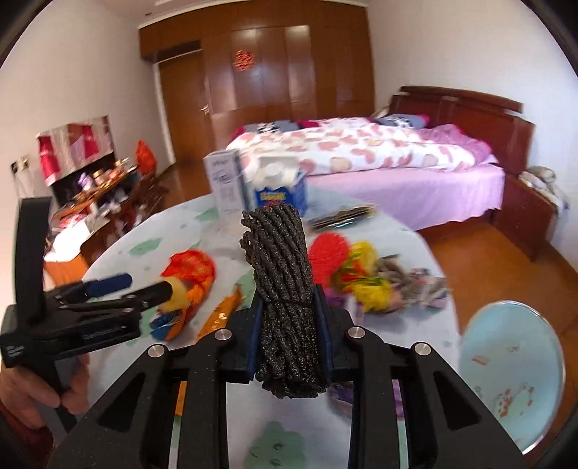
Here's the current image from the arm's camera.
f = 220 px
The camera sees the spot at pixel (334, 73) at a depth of 108.2 inches.
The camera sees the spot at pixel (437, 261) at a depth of 42.4 inches.
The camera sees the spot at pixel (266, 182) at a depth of 13.8 inches.
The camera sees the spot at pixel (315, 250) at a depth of 8.7 inches.
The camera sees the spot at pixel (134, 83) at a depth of 80.7 inches.
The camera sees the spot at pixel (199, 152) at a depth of 137.6 inches.
